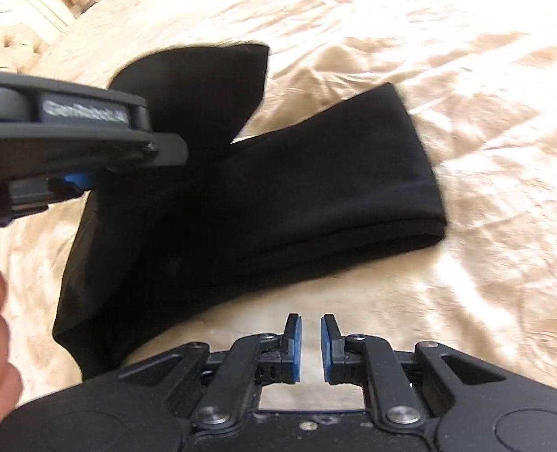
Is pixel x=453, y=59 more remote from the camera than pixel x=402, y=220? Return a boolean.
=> True
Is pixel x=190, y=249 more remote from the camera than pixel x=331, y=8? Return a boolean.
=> False
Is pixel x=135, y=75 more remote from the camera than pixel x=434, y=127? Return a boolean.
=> False
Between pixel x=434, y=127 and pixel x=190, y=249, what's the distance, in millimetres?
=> Roughly 209 millimetres.
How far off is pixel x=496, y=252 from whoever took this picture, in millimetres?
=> Roughly 162 millimetres.
